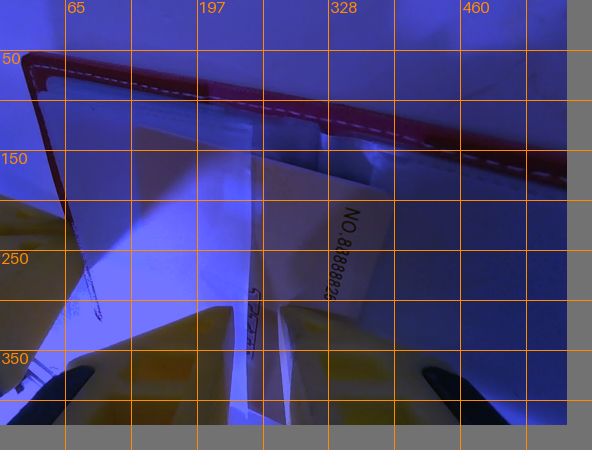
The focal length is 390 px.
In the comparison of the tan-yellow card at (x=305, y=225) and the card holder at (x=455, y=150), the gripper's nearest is the tan-yellow card.
